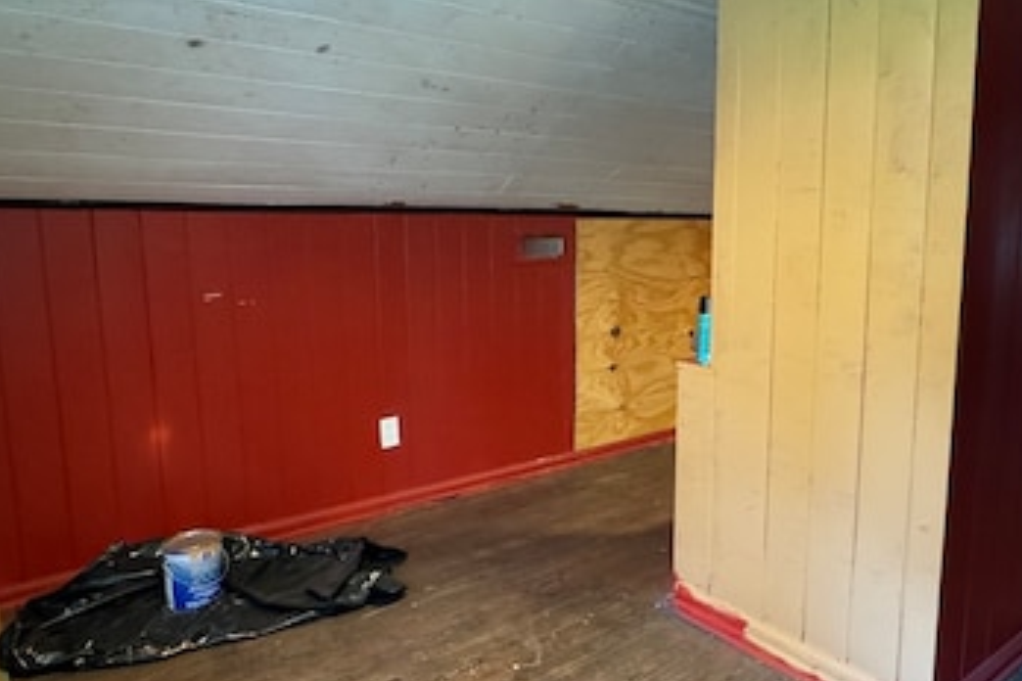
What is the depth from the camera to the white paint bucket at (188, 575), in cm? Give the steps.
Edge pixels: (191, 530), (191, 611)
Real size across the view ≈ 24.9 cm
Size in pixels = 611 − 530 = 81 px
Focal length ≈ 770 px
Depth = focal length × real size ÷ size in pixels = 770 × 24.9 ÷ 81 = 236.7 cm
